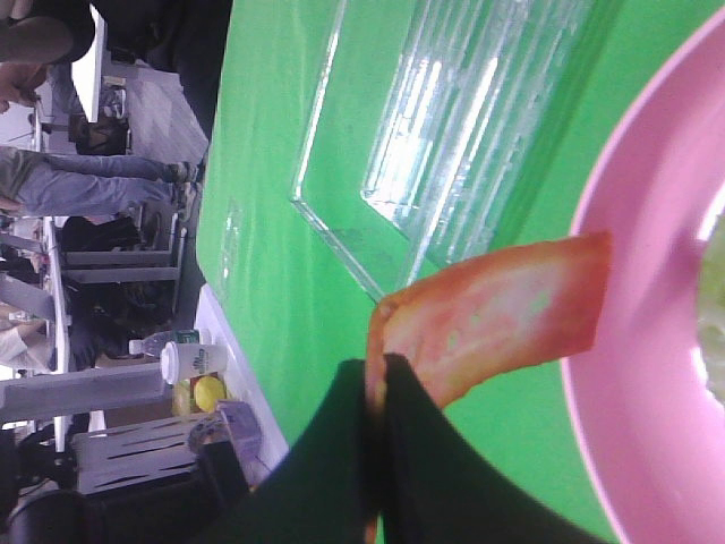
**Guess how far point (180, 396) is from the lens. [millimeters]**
1270 millimeters

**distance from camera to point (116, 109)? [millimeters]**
4050 millimeters

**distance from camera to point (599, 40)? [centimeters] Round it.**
22 centimeters

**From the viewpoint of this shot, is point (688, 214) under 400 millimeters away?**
yes

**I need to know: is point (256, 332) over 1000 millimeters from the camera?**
no

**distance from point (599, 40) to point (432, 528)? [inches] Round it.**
8 inches

